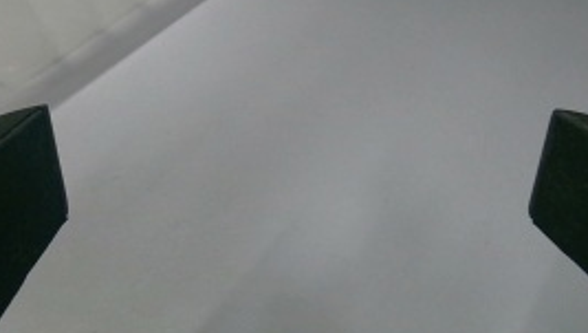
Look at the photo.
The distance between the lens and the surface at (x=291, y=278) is 0.151 m.
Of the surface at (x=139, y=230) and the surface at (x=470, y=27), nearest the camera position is the surface at (x=139, y=230).
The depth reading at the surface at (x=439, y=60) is 0.204 m.
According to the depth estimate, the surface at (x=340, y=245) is 0.157 m from the camera.
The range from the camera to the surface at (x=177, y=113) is 0.190 m.
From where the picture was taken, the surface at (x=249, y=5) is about 0.229 m away.
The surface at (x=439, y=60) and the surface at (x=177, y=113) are 0.112 m apart.
